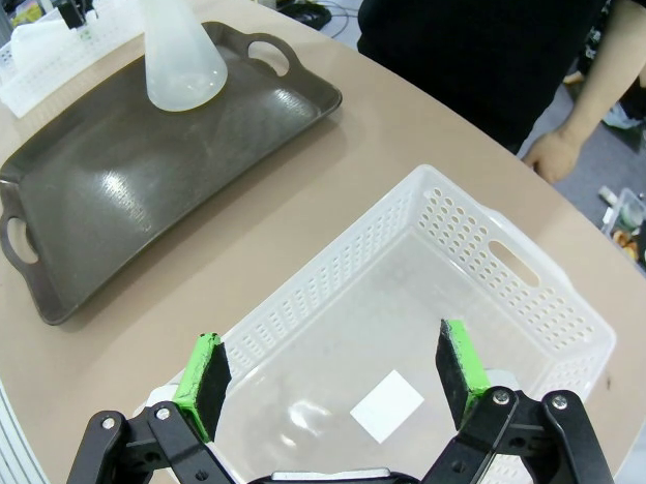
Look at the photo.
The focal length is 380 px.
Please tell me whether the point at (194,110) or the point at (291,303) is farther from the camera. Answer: The more distant is the point at (194,110).
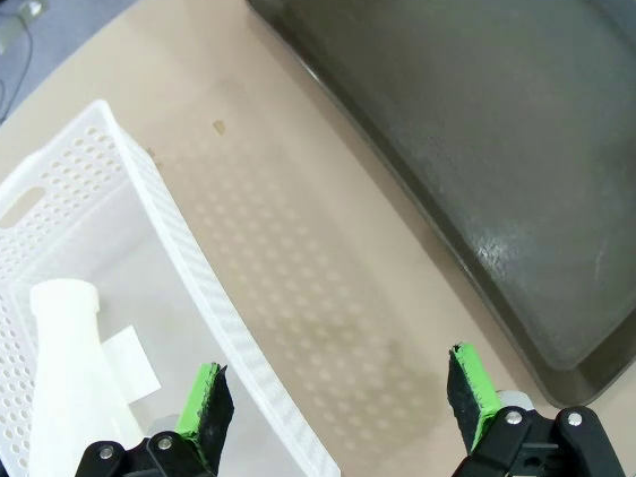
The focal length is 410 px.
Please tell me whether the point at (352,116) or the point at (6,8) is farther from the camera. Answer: The more distant is the point at (6,8).
